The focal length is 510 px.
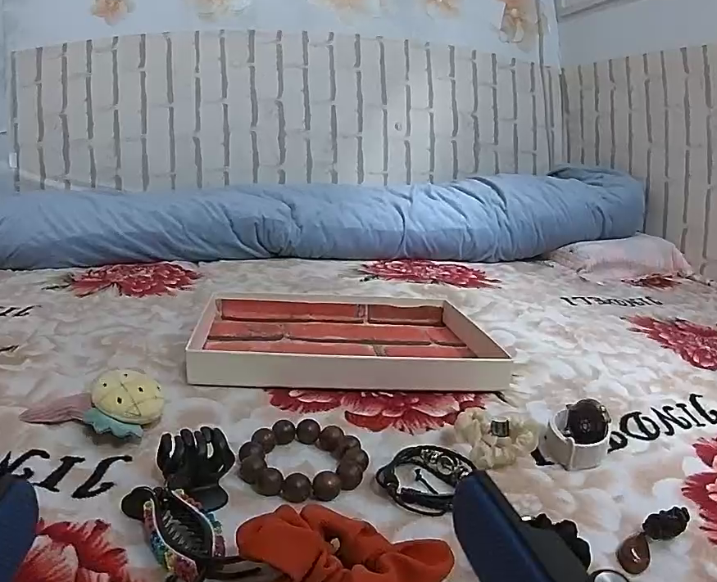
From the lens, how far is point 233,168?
144.1 cm

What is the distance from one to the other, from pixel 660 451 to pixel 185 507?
0.40 m

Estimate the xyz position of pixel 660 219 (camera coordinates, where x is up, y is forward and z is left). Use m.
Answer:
(0.222, 1.288, -0.899)

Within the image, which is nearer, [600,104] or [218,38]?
[218,38]

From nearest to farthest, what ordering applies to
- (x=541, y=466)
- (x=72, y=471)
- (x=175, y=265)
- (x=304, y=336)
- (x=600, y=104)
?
1. (x=72, y=471)
2. (x=541, y=466)
3. (x=304, y=336)
4. (x=175, y=265)
5. (x=600, y=104)

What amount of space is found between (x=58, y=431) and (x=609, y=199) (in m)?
1.33

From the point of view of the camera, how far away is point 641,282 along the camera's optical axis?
1115mm

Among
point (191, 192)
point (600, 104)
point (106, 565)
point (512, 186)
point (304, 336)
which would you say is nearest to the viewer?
point (106, 565)

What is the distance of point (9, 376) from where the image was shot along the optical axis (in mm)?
426

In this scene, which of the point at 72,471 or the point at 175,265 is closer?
the point at 72,471

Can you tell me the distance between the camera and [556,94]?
1667mm

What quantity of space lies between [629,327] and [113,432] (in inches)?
30.34

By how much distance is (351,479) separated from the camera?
0.33m

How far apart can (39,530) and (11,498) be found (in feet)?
0.69

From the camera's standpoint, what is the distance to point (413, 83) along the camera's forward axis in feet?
5.01

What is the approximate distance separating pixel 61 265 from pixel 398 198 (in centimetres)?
80.2

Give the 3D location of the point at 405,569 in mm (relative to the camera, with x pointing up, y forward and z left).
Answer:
(-122, 202, -26)

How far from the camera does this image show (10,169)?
1227 millimetres

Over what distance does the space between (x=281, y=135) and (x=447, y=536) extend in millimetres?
1358

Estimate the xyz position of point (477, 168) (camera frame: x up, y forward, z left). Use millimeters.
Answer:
(412, 1651, -412)

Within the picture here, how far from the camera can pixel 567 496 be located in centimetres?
31.9

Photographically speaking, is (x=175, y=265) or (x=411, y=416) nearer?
(x=411, y=416)

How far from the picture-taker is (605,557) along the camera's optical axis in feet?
0.82
